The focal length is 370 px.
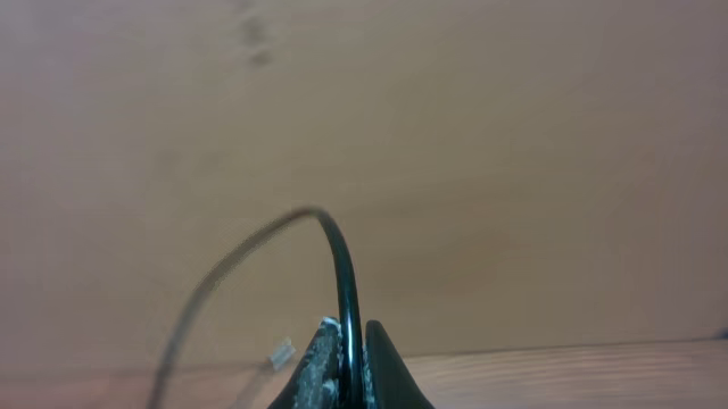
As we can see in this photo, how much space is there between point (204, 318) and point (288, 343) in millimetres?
141

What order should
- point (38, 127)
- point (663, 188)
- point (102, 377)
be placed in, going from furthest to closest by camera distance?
point (102, 377)
point (663, 188)
point (38, 127)

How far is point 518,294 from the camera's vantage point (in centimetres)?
52.8

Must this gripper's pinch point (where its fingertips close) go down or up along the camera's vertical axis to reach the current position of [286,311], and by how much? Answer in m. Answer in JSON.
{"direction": "down", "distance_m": 0.132}

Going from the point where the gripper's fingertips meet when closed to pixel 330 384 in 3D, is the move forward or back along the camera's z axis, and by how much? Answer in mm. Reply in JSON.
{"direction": "back", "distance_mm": 33}

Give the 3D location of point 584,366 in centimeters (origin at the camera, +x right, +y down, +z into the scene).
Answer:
(35.2, 25.9, 57.5)

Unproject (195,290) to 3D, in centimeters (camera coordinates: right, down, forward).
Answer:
(-24.1, 12.8, 53.3)

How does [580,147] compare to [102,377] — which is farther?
[102,377]

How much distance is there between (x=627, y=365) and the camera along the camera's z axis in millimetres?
568

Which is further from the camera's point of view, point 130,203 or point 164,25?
point 130,203

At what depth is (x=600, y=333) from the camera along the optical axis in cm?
58.6

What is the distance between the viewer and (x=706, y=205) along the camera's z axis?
0.42 meters

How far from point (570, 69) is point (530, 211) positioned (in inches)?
6.61

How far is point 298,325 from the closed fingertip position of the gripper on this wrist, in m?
0.52

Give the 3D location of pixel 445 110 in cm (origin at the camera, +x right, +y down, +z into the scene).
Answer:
(8.1, -8.8, 35.5)

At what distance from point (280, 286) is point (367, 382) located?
1.573ft

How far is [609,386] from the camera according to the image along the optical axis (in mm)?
548

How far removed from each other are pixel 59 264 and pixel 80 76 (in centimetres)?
29.9

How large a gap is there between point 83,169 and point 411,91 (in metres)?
0.37

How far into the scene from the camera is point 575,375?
22.32 inches

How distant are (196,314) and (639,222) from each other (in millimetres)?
623

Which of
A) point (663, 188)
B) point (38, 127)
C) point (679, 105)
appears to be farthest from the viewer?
point (663, 188)

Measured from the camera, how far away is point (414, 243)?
0.47 metres

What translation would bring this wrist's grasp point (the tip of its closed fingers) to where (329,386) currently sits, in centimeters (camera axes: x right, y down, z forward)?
(-0.5, -0.4, -3.3)

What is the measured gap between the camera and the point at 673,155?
14.98 inches

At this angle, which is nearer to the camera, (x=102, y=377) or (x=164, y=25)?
(x=164, y=25)

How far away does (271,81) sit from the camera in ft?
1.11
